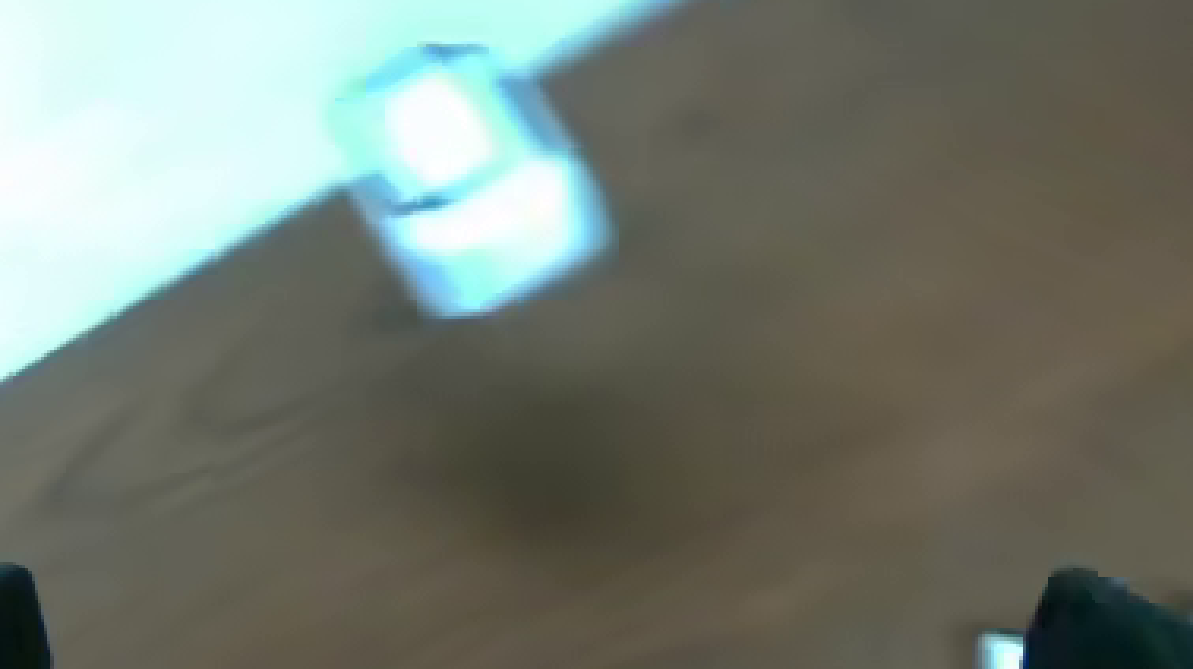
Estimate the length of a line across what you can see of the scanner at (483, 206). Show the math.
True size ≈ 14.5 cm
Opposite edges: (395, 55), (535, 295)
Apparent size = √((535 - 395)² + (295 - 55)²) = 278 px
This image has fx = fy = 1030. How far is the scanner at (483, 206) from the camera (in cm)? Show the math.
Distance = focal length · true size / apparent size = 1030 · 14.5 / 278 = 53.7 cm
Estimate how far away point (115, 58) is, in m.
0.496
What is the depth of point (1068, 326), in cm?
46.7
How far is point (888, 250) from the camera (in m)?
0.510
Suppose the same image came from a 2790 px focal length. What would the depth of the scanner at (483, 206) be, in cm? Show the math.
Distance = focal length · true size / apparent size = 2790 · 14.5 / 278 = 145.5 cm
